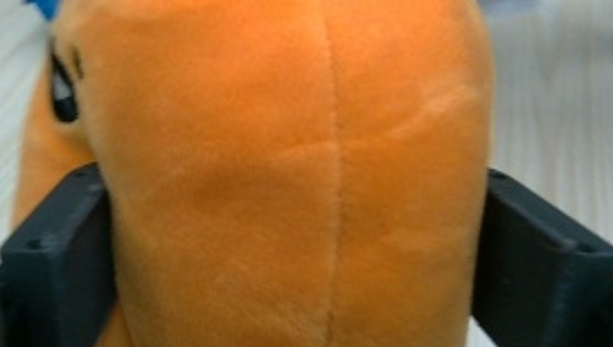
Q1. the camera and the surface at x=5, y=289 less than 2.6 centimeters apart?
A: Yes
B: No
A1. B

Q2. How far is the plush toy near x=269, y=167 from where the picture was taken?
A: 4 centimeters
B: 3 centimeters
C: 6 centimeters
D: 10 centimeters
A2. C

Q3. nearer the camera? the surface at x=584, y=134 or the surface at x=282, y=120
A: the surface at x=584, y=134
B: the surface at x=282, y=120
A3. B

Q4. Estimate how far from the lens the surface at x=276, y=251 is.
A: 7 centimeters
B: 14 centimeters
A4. A

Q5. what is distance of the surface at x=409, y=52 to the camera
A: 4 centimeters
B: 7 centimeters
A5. B

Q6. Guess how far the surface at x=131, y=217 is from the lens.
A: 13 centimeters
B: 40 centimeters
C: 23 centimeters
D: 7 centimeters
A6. D

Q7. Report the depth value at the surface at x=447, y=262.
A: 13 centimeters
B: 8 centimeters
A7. B

